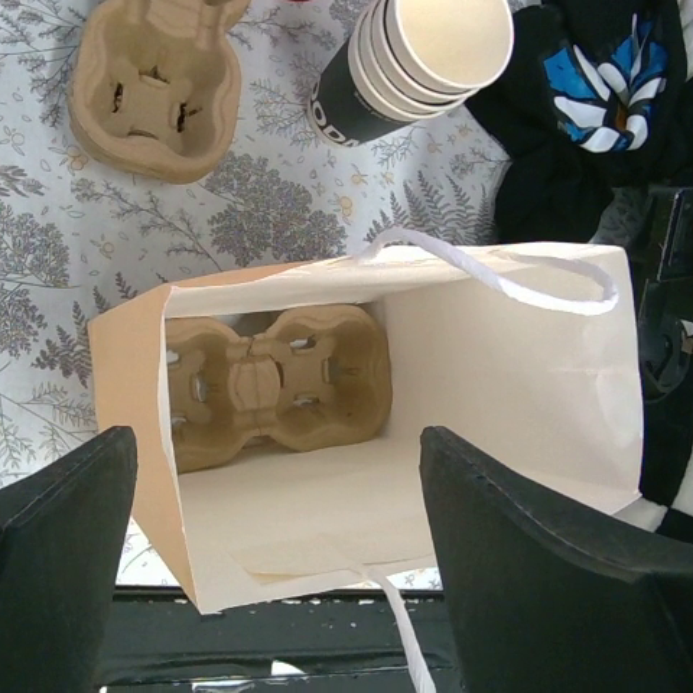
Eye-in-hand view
fingertip plane to the paper bag at column 520, row 368: 5.4 inches
fingertip plane to the cardboard carrier at column 275, row 378: 7.6 inches
the paper bag at column 520, row 368 lateral offset: right by 5.2 inches
side offset the cardboard carrier at column 275, row 378: left by 0.4 inches
